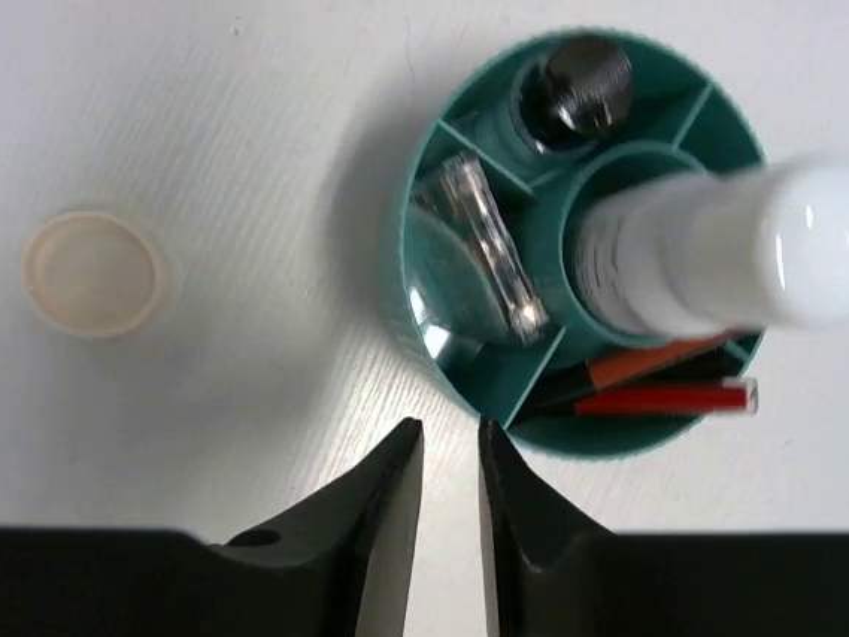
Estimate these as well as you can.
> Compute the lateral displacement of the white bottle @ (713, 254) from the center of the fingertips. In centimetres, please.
5.8 centimetres to the right.
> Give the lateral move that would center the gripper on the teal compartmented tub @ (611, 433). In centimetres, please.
Something like 5.9 centimetres to the right.
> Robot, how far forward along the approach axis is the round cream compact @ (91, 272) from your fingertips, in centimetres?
Approx. 9.5 centimetres.
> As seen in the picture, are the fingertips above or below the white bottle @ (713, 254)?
In the picture, the fingertips are below the white bottle @ (713, 254).
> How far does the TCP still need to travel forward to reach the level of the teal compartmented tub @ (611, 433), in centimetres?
The teal compartmented tub @ (611, 433): 4.3 centimetres.
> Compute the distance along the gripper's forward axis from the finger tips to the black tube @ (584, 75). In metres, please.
0.097 metres more.
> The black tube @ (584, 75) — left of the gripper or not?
no
